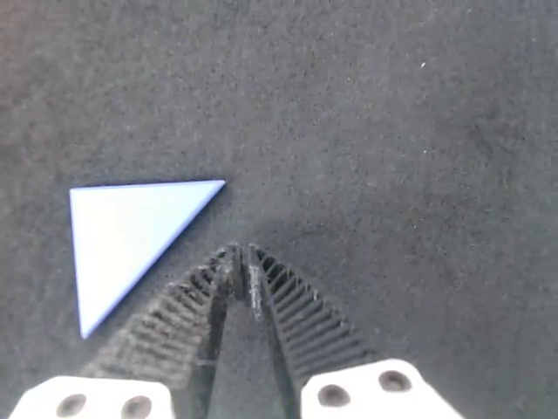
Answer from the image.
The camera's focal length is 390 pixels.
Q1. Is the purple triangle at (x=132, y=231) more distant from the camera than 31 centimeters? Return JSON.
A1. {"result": false}

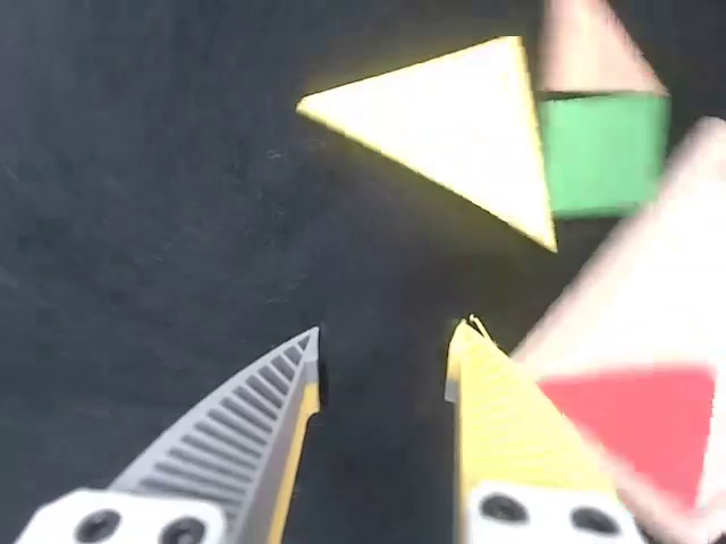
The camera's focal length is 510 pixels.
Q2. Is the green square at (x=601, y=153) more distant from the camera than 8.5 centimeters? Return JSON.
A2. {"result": true}

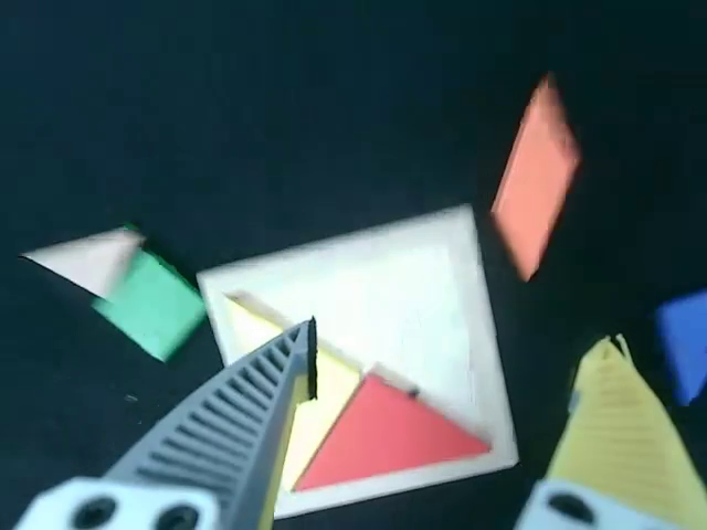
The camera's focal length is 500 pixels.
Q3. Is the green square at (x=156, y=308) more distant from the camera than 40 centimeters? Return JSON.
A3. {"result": false}

